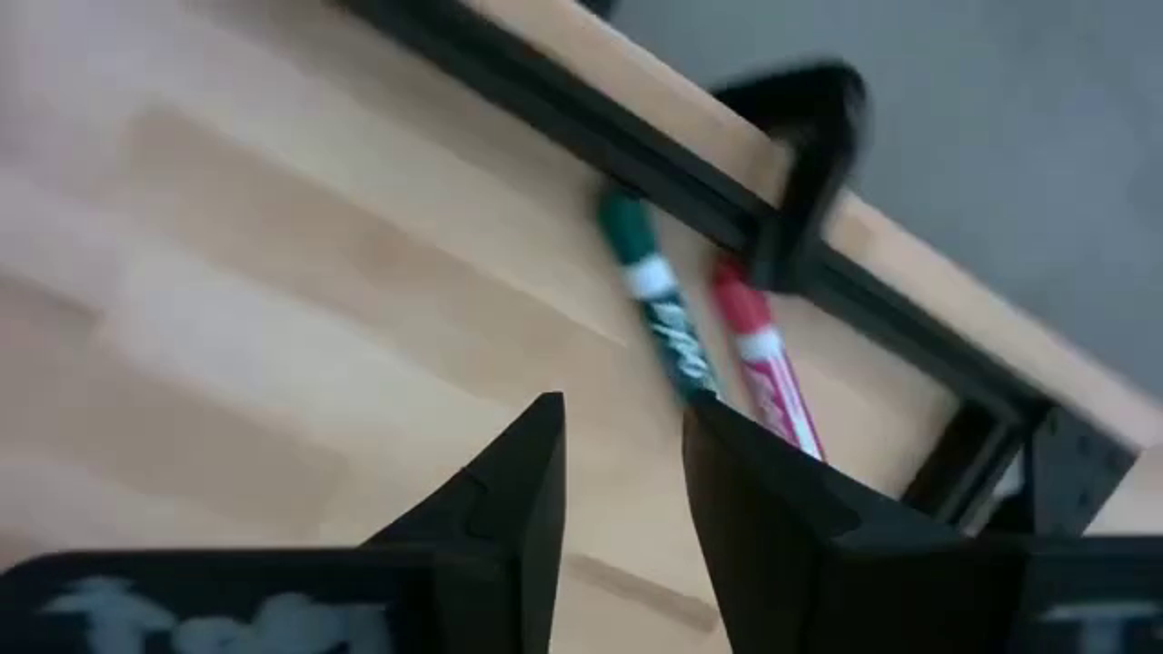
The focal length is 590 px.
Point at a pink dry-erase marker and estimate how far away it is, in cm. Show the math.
Location: (745, 311)
Endpoints: (743, 369), (785, 354)
Apparent span = √((785 − 743)² + (369 − 354)²) = 45 px
Real span ≈ 1.8 cm
Distance from the camera = focal length × real span ÷ apparent span = 590 × 1.8 ÷ 45 = 23.6 cm
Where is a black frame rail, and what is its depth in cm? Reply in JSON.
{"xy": [1011, 426], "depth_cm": 26.0}
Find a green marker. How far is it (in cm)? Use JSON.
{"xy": [651, 284], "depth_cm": 22.0}
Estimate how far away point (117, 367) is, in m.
0.20
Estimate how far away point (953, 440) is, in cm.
27.1
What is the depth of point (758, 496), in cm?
7.3
